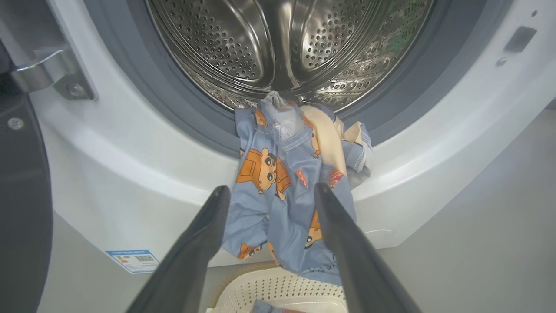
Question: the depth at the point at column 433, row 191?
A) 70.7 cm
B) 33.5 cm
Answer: B) 33.5 cm

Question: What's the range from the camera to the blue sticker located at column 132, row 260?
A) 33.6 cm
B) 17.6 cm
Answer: A) 33.6 cm

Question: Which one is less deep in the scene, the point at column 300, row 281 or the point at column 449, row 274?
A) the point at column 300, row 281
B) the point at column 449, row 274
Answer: A) the point at column 300, row 281

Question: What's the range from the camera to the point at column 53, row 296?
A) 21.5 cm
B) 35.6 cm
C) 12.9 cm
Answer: B) 35.6 cm

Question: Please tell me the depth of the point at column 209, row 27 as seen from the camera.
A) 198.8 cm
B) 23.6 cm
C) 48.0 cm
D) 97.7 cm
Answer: C) 48.0 cm

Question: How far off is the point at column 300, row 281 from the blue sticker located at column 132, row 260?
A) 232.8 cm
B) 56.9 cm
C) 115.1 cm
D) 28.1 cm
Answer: D) 28.1 cm

